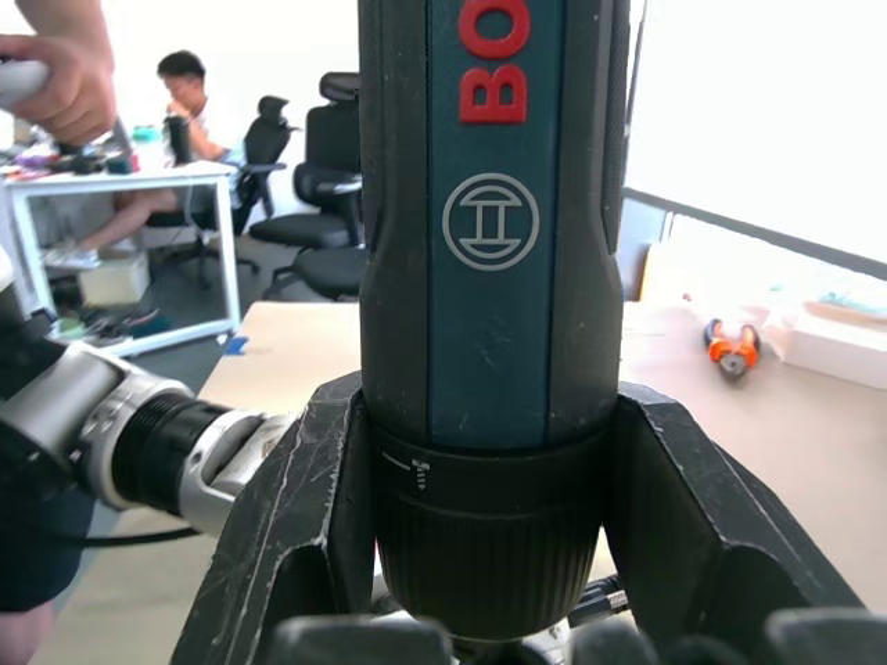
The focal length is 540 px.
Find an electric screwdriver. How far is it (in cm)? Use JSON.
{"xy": [494, 97], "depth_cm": 6.3}
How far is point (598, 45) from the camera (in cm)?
6.3
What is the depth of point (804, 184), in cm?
92.3
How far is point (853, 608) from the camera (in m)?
0.051
